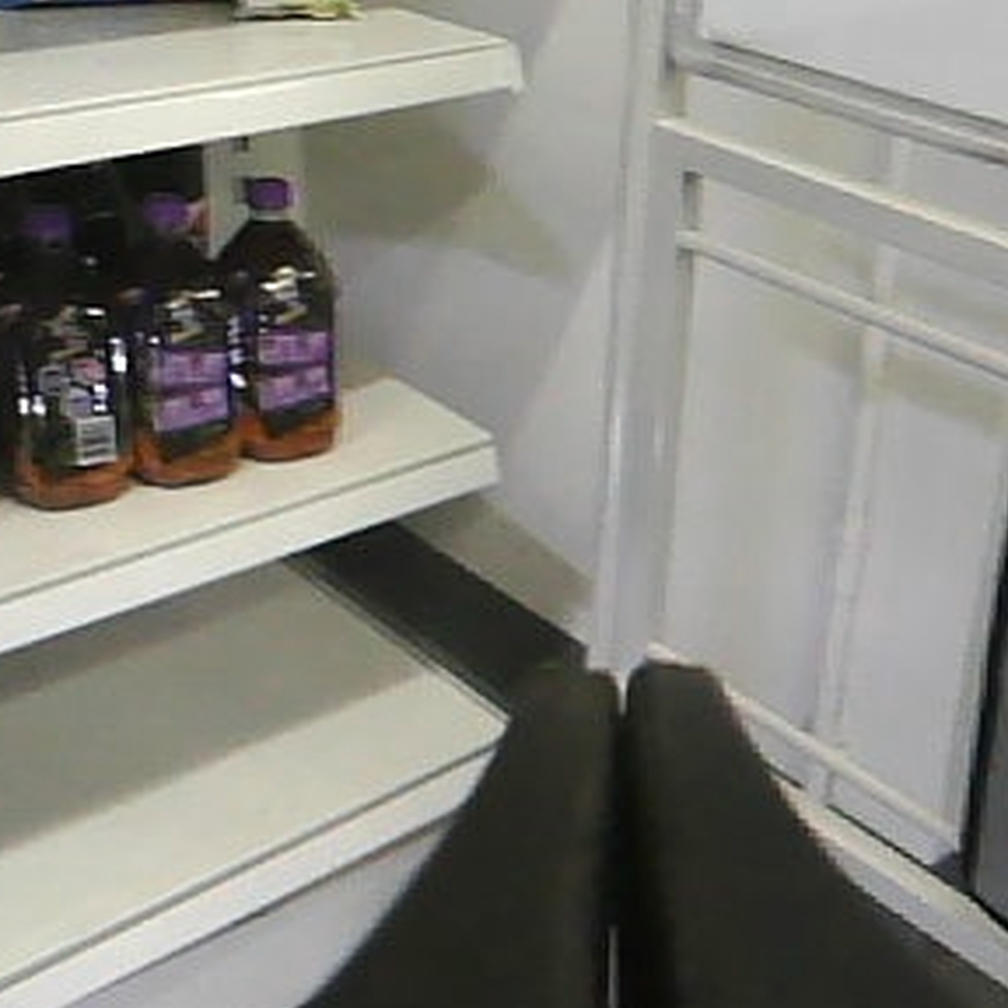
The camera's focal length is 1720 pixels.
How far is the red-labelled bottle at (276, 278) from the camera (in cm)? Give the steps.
True span ≈ 20.2 cm
Edge pixels: (265, 176), (297, 458)
Apparent span = √((297 - 265)² + (458 - 176)²) = 284 px
Distance from the camera = focal length × true span / apparent span = 1720 × 20.2 / 284 = 122.3 cm
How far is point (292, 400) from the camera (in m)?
1.222
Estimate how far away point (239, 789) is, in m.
1.290
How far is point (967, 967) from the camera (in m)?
1.154
